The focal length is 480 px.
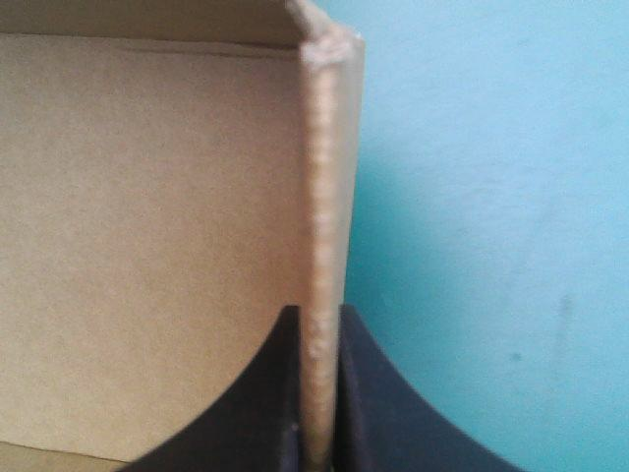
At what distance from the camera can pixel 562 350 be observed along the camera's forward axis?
0.26 metres

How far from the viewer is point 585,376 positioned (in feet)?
0.86

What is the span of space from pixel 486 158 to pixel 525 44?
0.06m

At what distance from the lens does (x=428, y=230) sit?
0.28m

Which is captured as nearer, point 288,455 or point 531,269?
point 288,455

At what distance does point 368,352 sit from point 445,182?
7.61 inches

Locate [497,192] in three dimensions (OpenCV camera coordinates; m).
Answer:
(0.101, -0.012, 0.268)

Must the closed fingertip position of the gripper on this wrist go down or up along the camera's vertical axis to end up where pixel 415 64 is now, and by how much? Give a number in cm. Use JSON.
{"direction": "up", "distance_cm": 11.6}

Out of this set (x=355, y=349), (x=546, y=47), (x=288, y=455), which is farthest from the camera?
(x=546, y=47)

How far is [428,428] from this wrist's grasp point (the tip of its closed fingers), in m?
0.05

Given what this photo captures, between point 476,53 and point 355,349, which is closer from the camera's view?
point 355,349

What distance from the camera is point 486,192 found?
10.59 inches

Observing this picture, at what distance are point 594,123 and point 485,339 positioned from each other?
0.424 feet

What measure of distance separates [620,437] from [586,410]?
22 mm

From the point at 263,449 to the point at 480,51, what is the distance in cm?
25.5

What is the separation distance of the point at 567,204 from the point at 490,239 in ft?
0.14

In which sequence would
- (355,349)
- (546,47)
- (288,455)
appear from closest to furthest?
(288,455), (355,349), (546,47)

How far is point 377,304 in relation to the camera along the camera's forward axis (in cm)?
28.1

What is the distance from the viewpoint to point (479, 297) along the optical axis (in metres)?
0.27

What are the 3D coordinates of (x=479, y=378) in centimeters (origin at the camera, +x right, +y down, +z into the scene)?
(9.2, 9.2, 27.2)

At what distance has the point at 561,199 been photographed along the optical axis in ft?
0.86

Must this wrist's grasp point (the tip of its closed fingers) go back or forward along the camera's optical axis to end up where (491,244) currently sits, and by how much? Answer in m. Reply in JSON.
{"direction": "forward", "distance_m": 0.147}

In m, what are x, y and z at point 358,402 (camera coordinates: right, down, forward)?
(0.007, 0.030, 0.077)

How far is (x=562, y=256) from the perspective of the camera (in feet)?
0.86

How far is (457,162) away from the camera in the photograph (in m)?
0.27

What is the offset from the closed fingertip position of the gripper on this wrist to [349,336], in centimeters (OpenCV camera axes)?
(0.6, -0.7, -2.2)

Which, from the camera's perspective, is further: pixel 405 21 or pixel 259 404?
pixel 405 21
